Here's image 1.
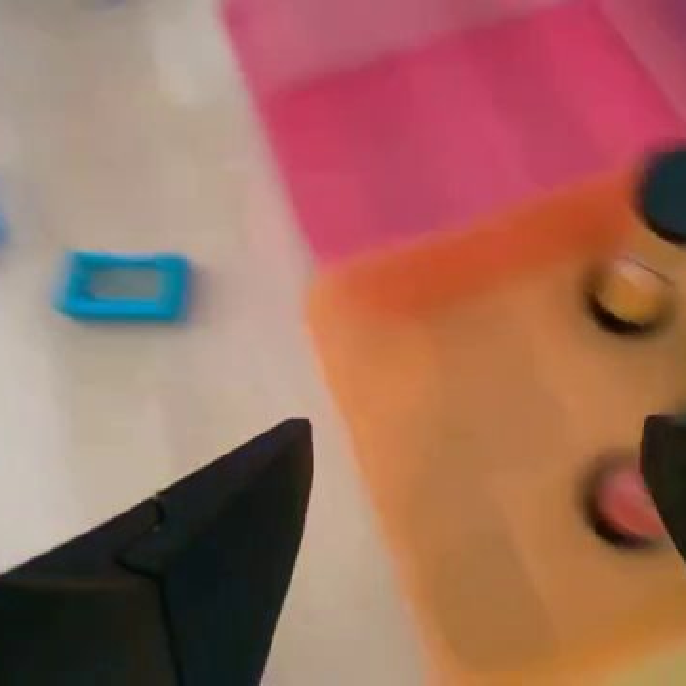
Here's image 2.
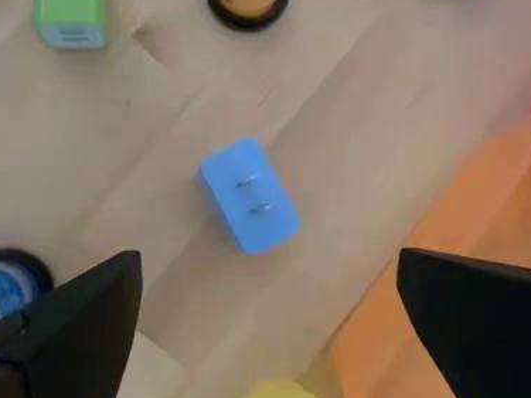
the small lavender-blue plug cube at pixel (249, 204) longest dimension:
47mm.
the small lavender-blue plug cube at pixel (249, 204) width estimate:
30mm.
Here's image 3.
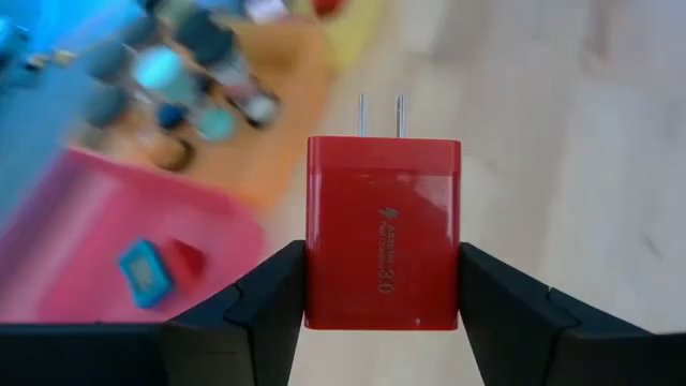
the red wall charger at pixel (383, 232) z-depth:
98mm.
